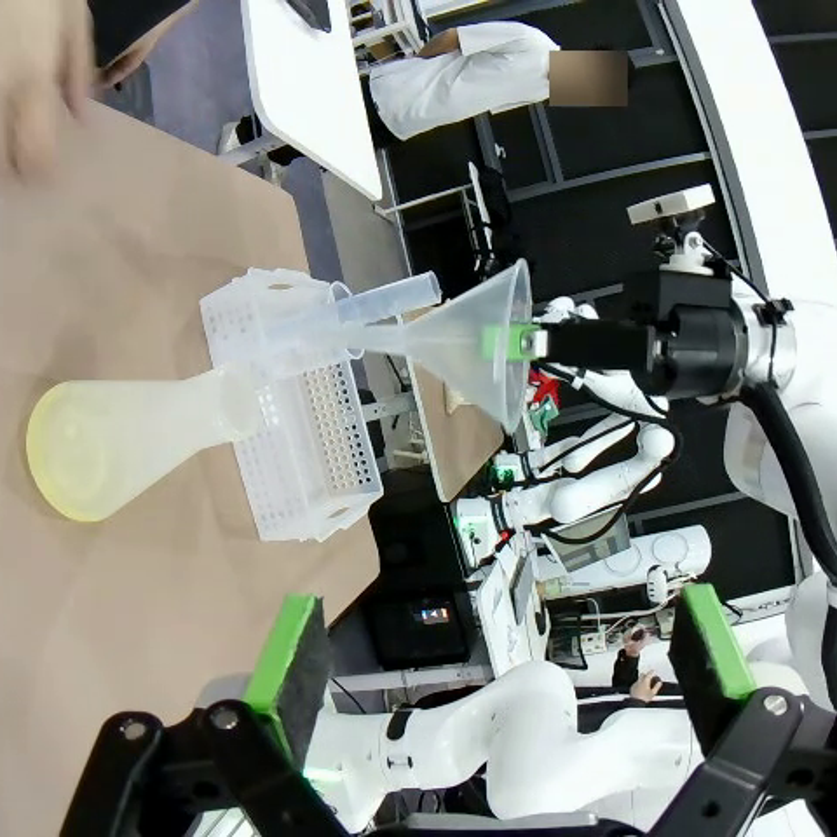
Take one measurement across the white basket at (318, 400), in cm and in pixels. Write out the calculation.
Real size ≈ 28.8 cm
Edges: (257, 271), (326, 536)
Size in pixels = √((326 - 257)² + (536 - 271)²) = 274 px
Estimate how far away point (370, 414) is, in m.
1.806
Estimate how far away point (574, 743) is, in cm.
66.4
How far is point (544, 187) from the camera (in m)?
4.539
